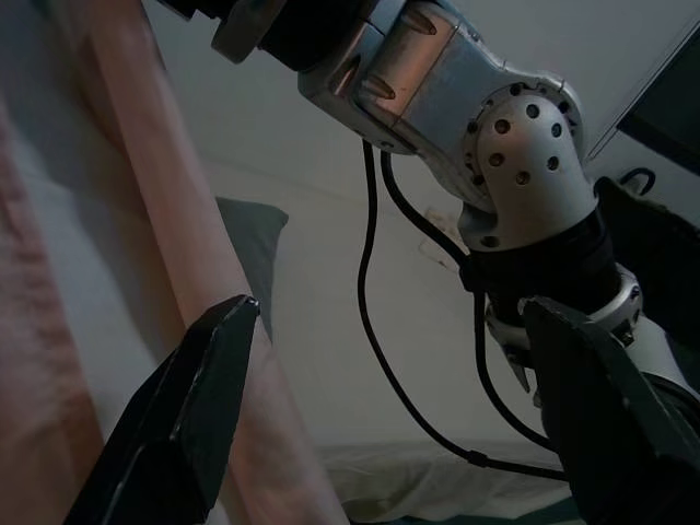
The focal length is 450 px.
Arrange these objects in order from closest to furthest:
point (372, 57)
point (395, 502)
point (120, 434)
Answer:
point (120, 434)
point (372, 57)
point (395, 502)

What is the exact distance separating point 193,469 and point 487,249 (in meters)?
0.162

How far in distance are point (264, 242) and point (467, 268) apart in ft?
1.927

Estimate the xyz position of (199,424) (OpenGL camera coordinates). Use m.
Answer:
(-0.025, -0.027, -0.073)

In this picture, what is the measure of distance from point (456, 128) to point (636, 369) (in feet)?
0.387

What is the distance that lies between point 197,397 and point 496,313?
0.181 m

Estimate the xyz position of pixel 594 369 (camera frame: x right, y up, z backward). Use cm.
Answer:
(4.3, -1.9, -7.9)

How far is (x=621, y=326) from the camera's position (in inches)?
8.20

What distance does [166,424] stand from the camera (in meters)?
0.067

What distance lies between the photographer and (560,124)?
0.171m

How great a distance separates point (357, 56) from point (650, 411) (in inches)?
5.48

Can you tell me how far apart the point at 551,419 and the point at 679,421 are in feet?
0.100

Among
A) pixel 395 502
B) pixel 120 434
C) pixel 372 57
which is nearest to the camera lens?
pixel 120 434

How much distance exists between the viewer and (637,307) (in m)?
0.212

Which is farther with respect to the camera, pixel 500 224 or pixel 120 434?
pixel 500 224

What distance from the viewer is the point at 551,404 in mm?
96

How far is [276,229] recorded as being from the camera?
79.1cm

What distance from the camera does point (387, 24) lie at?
0.157 metres

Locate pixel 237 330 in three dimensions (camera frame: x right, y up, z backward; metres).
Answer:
(-0.024, -0.015, -0.093)

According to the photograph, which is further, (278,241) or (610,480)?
(278,241)

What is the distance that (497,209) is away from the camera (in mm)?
185

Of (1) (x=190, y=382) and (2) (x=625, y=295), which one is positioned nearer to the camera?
(1) (x=190, y=382)

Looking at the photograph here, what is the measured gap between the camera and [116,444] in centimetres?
6.5
